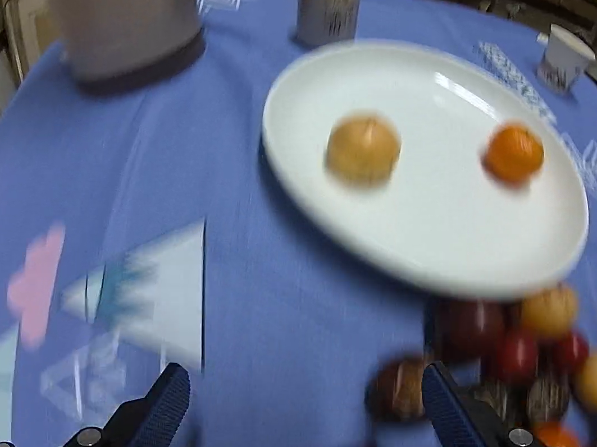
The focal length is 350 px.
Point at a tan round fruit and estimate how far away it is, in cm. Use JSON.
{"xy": [363, 150], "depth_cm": 18.9}
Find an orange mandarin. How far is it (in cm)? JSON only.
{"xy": [513, 154], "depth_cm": 20.3}
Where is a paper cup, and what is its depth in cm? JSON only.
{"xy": [565, 59], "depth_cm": 28.2}
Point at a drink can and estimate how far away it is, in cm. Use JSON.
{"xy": [328, 5], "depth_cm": 25.7}
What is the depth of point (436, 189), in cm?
22.1
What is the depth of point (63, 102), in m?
0.268
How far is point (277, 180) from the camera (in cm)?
22.3
